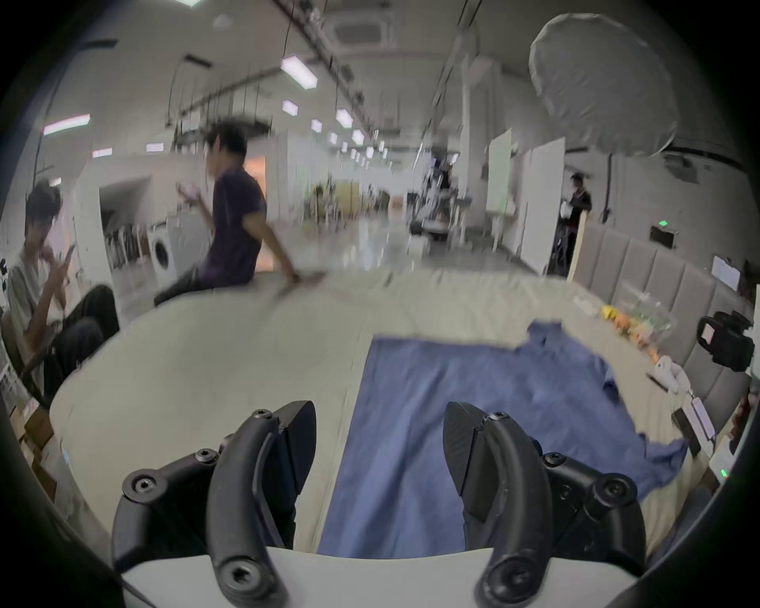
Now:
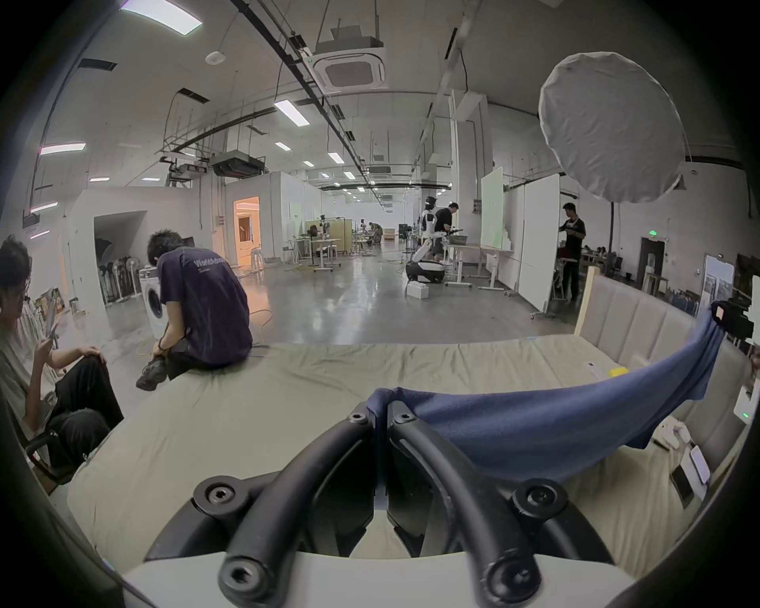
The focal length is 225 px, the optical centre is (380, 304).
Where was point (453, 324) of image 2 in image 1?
hidden
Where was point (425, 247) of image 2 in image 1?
[429, 205]
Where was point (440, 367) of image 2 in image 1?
[425, 285]
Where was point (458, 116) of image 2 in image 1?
[469, 80]
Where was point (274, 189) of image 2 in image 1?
[281, 151]
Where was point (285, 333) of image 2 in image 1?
hidden
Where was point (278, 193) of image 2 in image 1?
[285, 155]
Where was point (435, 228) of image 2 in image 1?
[440, 186]
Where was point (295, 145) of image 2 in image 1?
[303, 105]
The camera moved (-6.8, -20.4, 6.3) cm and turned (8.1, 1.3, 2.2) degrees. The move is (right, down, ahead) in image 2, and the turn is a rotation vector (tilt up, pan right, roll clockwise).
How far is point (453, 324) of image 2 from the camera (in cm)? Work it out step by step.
Match in image 1: hidden, so can't triangulate
Depth ~ 234.0 cm
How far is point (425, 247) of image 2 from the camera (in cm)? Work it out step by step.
Match in image 1: (429, 205)
Lens distortion: too large to triangulate
Depth ~ 387.8 cm
